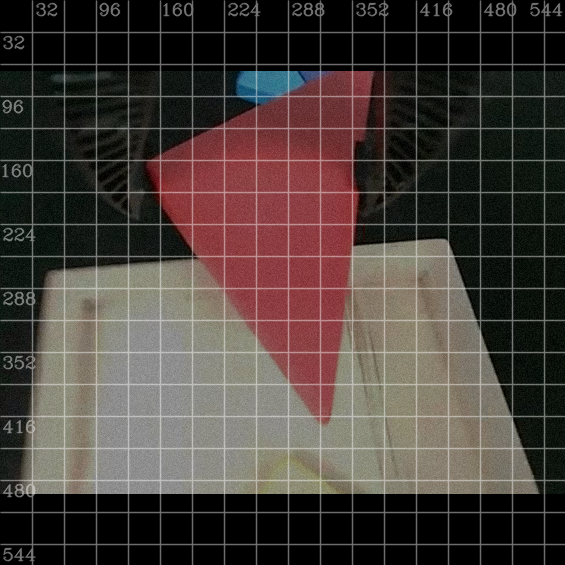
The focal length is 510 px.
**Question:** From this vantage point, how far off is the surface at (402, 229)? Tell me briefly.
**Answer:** The surface at (402, 229) sits about 17.3 cm away.

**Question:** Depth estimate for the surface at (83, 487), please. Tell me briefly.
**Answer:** Looks like 13.3 cm.

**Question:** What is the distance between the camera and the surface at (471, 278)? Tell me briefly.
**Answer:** I'd estimate 16.5 cm.

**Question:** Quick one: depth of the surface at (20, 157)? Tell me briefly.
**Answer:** Roughly 18.5 cm.

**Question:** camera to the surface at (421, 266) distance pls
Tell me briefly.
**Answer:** 16.3 cm or so.

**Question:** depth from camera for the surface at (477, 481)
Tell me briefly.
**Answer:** About 13.6 cm.

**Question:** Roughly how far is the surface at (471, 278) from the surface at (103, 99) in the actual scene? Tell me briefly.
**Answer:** The distance is about 12.4 cm.

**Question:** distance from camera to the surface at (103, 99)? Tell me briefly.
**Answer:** Depth: 8.9 cm.

